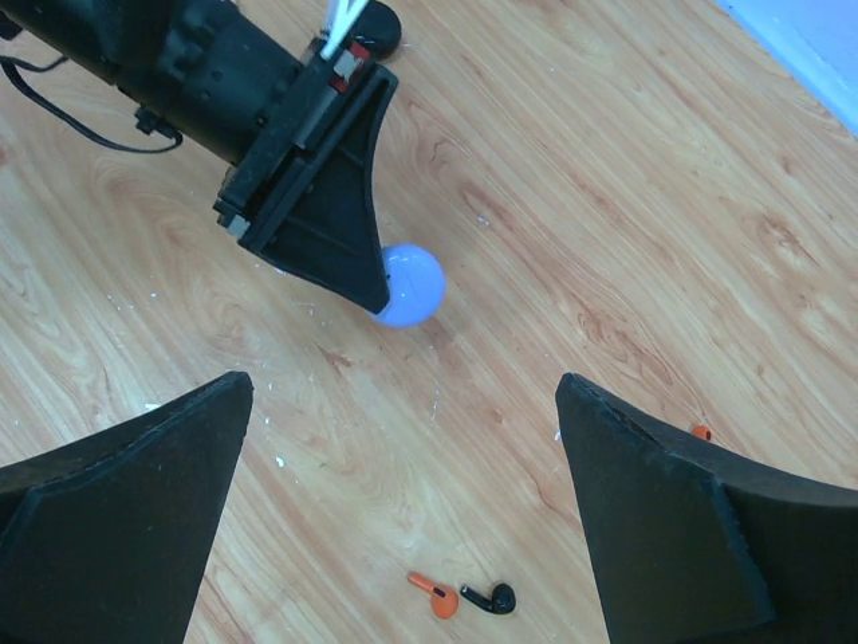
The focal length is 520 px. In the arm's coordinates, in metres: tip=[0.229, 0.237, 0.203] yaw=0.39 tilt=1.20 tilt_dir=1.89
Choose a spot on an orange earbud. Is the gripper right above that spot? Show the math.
Orange earbud: at (445, 600)
Where the gripper would land: (360, 446)
Offset right in the image ≈ 0.052 m
Offset up in the image ≈ -0.086 m
Image right, in the arm's axes = (cos(yaw), sin(yaw)) = (cos(0.39), sin(0.39)) = (0.925, 0.380)
Image up, in the arm's axes = (-sin(yaw), cos(yaw)) = (-0.380, 0.925)
Move = offset right × image right + offset up × image up = 0.052 × (0.925, 0.380) + (-0.086) × (-0.380, 0.925) = (0.081, -0.060) m
Target = tip + move = (0.229, 0.237) + (0.081, -0.060) = (0.310, 0.177) m
Distance to move = √(0.081² + (-0.060)²) = 0.101 m
Lined up (within 0.02 m)? 0.101 ≥ 0.02, so no
